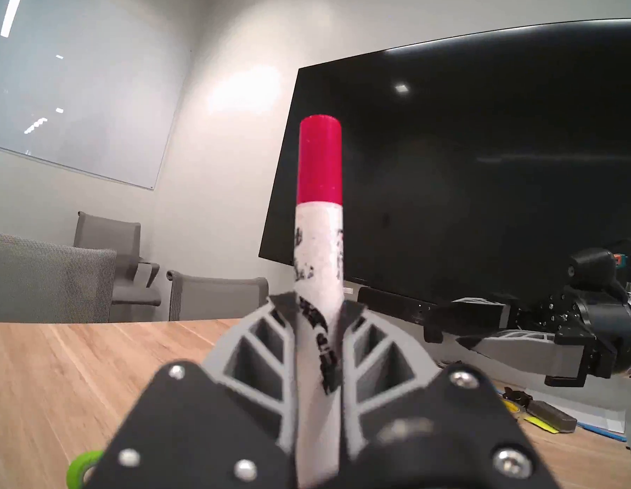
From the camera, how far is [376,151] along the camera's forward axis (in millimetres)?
1270

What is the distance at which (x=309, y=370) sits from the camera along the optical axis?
10.9 cm

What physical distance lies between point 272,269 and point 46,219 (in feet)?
5.189

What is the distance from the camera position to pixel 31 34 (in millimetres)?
1705

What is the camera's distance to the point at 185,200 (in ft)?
7.487

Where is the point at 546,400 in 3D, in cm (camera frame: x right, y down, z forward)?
(66.6, 46.1, 91.2)

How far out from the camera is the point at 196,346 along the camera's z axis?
86.8 centimetres

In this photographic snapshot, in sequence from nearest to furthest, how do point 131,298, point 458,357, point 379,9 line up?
point 458,357 < point 379,9 < point 131,298

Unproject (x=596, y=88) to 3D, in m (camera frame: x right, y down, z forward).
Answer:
(0.826, -0.444, 0.838)

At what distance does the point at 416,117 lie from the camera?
1.186 meters

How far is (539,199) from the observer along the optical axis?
921 mm

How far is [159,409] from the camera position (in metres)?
0.069

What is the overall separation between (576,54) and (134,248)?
266.5cm

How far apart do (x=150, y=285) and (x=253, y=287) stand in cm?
135.9

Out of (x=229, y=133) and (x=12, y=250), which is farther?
(x=229, y=133)

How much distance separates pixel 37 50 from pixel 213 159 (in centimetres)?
133.8

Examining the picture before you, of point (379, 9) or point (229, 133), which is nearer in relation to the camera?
point (379, 9)

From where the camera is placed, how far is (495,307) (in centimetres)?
33.3

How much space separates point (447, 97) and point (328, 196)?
1.212 meters

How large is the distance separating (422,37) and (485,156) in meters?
0.701

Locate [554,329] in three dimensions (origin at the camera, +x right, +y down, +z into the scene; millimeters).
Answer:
(213, 79, 285)

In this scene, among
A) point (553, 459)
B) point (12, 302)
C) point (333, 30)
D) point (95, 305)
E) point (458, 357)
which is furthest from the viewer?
point (333, 30)

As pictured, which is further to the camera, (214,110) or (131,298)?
(214,110)
